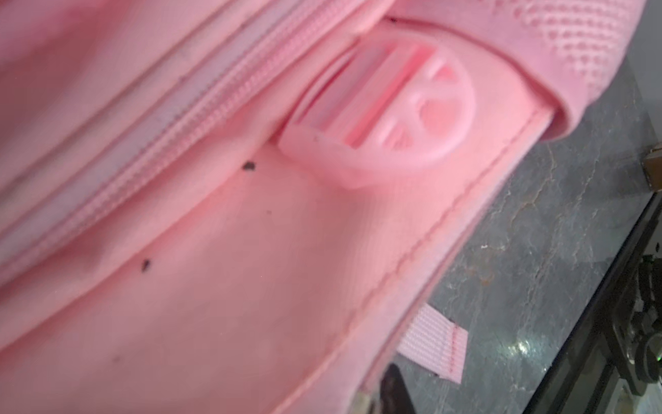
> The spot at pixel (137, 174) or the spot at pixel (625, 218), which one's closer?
spot at pixel (137, 174)
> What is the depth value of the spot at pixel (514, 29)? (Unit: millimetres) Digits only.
70
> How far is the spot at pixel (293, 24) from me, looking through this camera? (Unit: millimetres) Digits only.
73
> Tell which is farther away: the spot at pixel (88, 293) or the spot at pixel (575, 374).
spot at pixel (575, 374)
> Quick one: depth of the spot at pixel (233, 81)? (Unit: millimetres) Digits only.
73
